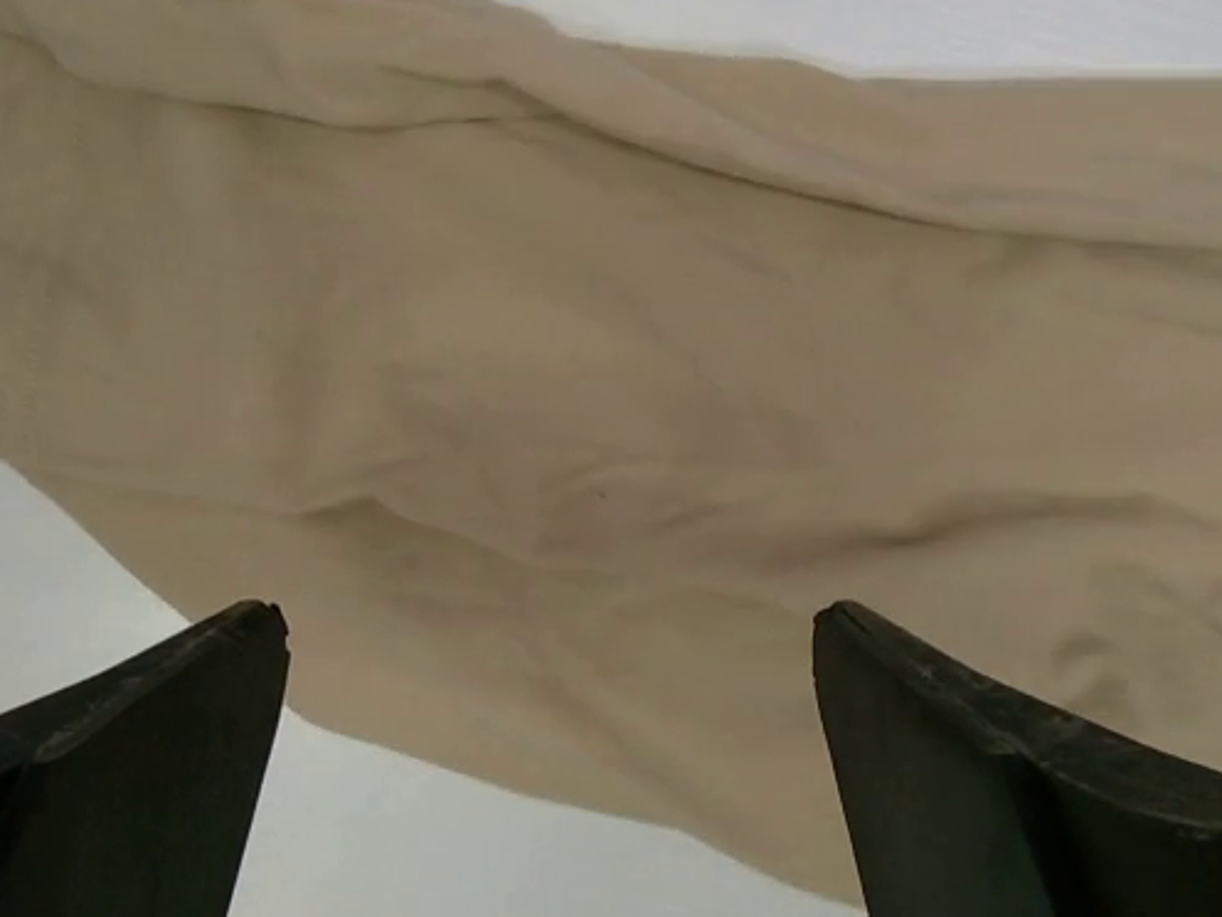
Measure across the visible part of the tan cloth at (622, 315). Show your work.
True span ≈ 21.3 cm
Opposite edges: (547, 797), (664, 50)
Apparent span = sqrt((664 - 547)^2 + (797 - 50)^2) = 756 px
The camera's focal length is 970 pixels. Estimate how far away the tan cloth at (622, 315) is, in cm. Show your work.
Distance = focal length * true span / apparent span = 970 * 21.3 / 756 = 27.3 cm
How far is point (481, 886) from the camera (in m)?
0.31
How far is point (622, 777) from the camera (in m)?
0.29
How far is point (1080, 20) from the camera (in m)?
0.24
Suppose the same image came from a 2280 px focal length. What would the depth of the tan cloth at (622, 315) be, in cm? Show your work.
Distance = focal length * true span / apparent span = 2280 * 21.3 / 756 = 64.2 cm
